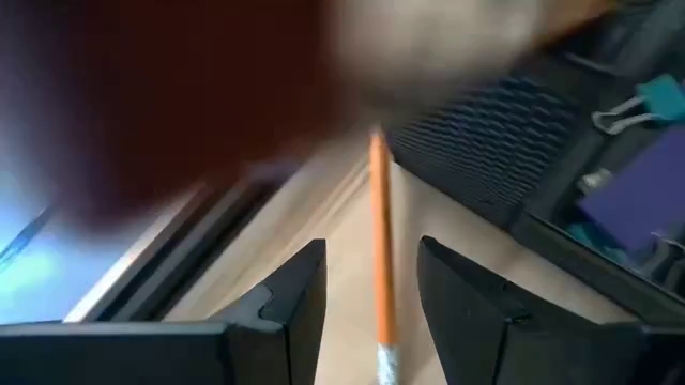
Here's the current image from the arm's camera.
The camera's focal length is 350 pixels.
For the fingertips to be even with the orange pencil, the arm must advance 3.7 cm.
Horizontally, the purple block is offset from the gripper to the right.
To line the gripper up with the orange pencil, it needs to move 0.3 cm right.
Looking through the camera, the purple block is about 10.4 cm away.
